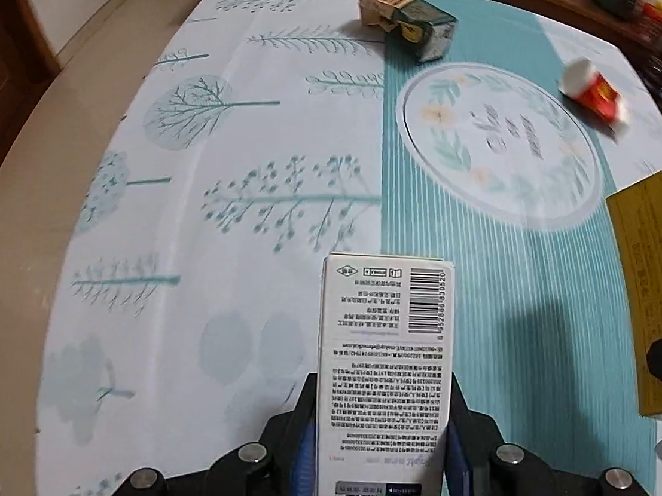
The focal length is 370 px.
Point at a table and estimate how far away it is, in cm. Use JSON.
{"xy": [149, 259], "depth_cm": 21.4}
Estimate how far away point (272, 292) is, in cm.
21.7
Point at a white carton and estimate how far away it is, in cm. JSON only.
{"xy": [386, 402], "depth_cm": 8.6}
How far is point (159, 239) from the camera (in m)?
0.219
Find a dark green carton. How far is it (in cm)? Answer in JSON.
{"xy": [412, 23], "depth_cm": 26.9}
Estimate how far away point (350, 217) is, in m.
0.240
